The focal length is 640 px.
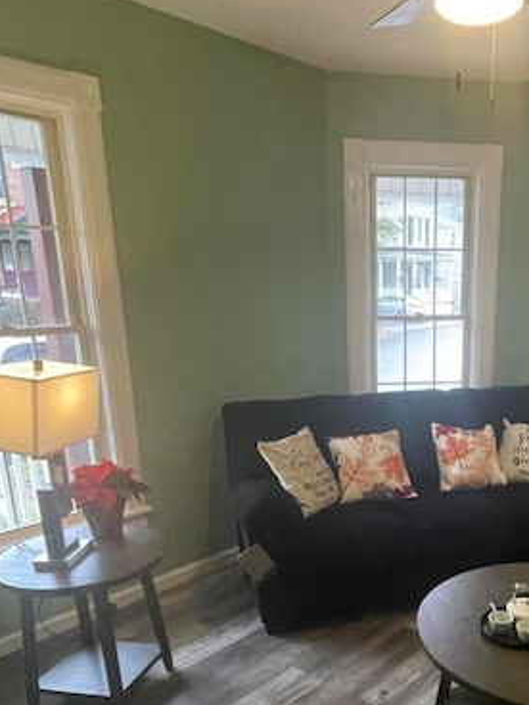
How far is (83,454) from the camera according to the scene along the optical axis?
3.24 m

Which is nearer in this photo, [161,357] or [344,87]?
[161,357]

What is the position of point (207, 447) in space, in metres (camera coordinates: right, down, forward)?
(-0.29, 0.54, 3.58)

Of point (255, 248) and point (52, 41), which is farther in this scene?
point (255, 248)

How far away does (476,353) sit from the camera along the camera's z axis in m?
4.08

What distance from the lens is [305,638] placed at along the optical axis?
107 inches

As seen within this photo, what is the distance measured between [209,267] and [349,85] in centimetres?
140

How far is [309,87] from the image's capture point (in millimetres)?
4006

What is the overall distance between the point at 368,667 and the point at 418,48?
10.0 ft

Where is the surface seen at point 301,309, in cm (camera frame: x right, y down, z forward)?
(25, -22, 397)

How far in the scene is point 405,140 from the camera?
402cm

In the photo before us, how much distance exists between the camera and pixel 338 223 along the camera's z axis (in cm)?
407

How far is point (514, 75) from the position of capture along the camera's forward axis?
387cm

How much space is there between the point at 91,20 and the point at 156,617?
2460mm

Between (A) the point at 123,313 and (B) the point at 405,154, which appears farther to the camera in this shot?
(B) the point at 405,154

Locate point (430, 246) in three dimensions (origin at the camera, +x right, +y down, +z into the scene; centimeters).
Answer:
(106, -63, 411)

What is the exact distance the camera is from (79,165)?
10.4ft

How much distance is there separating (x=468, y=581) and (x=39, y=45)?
267cm

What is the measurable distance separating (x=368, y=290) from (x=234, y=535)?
1.69m

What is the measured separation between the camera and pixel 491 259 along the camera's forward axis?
158 inches

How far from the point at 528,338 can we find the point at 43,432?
2.97 m
